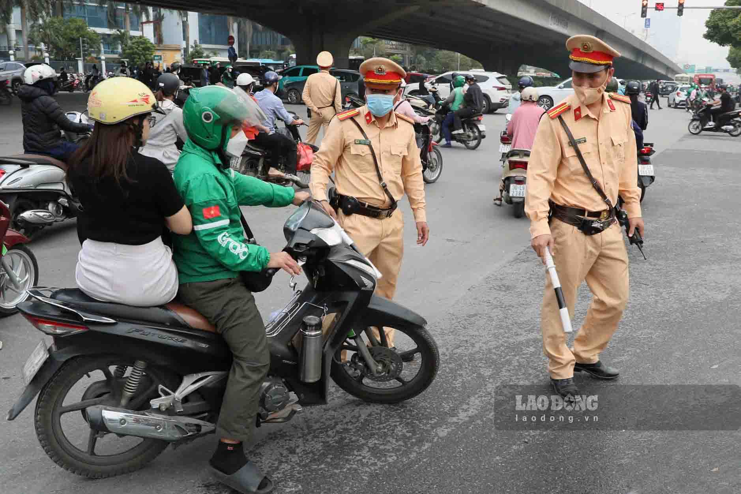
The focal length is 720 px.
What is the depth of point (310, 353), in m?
3.38
